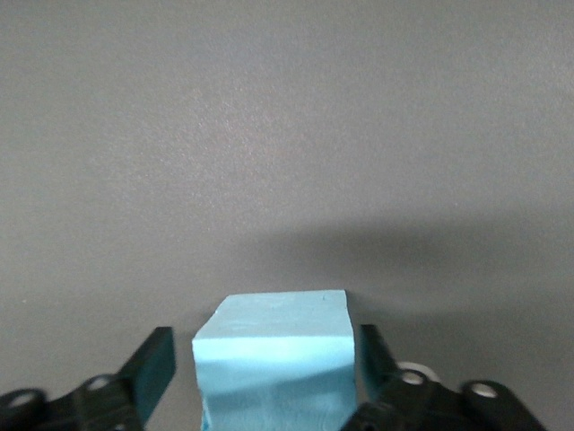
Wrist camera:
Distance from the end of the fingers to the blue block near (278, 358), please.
I'd put it at 48 millimetres.

